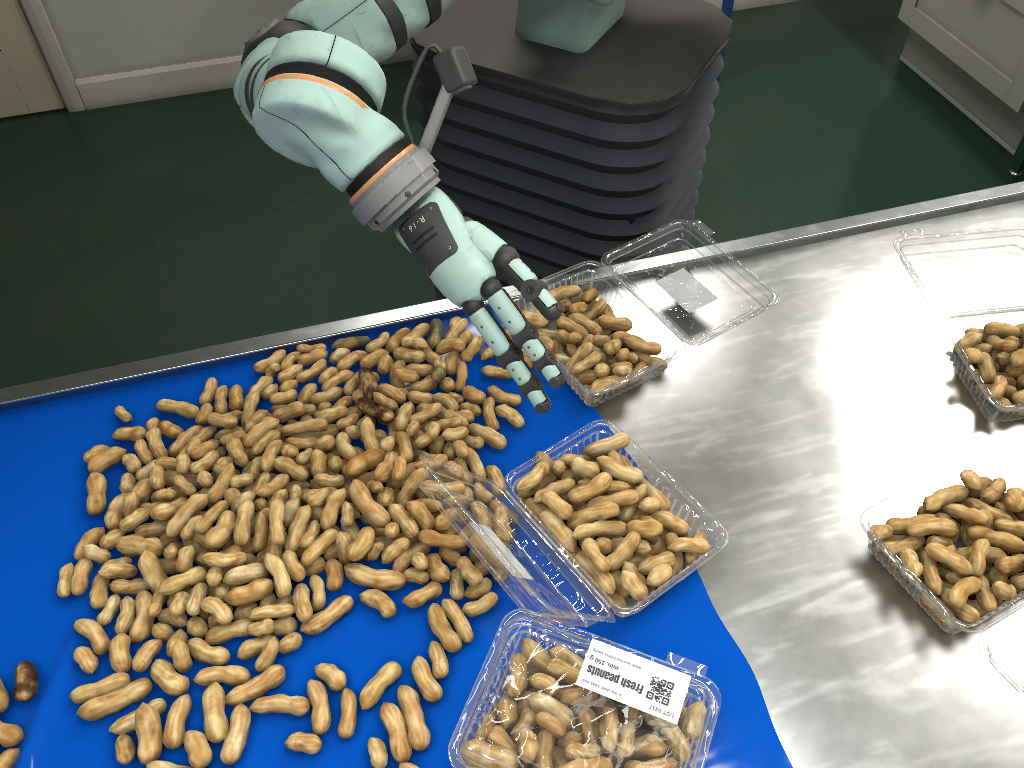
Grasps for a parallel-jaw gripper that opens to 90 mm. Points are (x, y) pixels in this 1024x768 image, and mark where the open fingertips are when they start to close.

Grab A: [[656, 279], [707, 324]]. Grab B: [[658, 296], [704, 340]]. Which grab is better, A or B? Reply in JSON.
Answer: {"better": "A", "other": "finger_hits_object"}

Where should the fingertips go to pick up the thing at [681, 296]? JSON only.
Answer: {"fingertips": [[654, 283], [699, 325]]}

